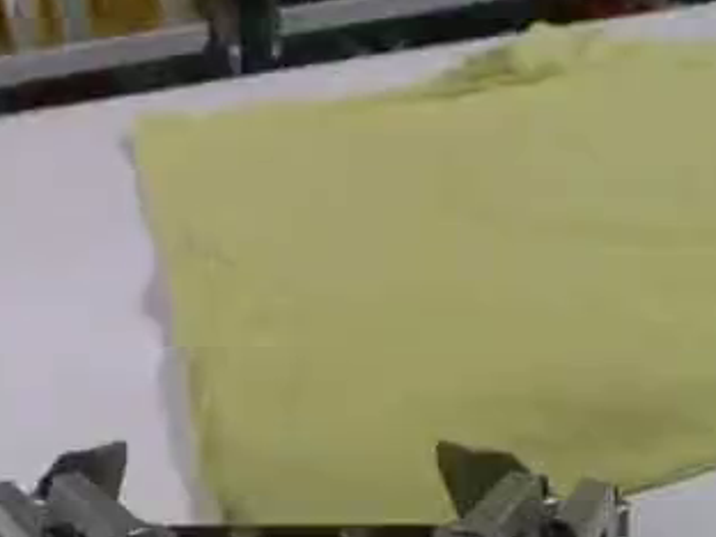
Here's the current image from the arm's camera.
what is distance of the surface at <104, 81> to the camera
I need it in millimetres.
1222mm
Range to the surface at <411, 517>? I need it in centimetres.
24.8cm
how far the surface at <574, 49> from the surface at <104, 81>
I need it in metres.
0.828m
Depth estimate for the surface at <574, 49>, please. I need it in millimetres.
669mm
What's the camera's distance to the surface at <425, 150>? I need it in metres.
0.507m
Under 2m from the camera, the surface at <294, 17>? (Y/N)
Y
